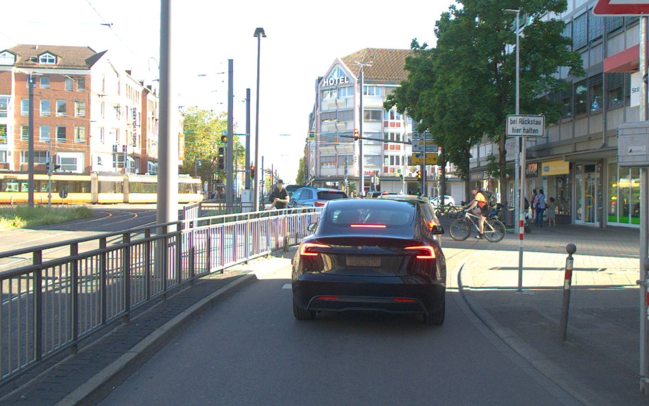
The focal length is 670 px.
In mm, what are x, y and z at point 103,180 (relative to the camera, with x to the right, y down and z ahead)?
(-24079, -2408, 73733)

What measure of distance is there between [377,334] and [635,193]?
78.1ft

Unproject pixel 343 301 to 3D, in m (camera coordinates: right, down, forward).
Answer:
(0.21, 1.03, 7.45)

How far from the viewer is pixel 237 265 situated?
12464 mm

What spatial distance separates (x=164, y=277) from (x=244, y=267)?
12.4 ft

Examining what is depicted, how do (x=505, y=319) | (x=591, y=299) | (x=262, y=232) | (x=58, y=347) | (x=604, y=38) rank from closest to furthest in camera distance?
(x=58, y=347) → (x=505, y=319) → (x=591, y=299) → (x=262, y=232) → (x=604, y=38)

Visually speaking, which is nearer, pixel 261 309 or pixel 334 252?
pixel 334 252

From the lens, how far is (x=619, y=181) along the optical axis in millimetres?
29118

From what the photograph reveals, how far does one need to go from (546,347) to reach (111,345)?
4.17 meters

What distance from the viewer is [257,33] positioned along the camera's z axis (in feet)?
46.2

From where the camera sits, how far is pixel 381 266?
743cm

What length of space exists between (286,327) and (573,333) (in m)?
3.15

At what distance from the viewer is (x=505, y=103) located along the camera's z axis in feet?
100

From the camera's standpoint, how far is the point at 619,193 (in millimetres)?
29070

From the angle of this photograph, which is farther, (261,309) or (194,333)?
(261,309)

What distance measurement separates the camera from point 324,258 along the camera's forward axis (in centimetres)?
748

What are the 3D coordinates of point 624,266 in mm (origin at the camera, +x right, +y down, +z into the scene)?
(6401, 1294, 14335)

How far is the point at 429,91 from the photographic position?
31.5 meters

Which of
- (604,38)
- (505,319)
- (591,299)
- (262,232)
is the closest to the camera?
(505,319)

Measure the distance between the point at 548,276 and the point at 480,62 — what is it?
698 inches

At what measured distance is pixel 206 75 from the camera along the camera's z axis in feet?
88.7

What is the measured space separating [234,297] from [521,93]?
2121cm
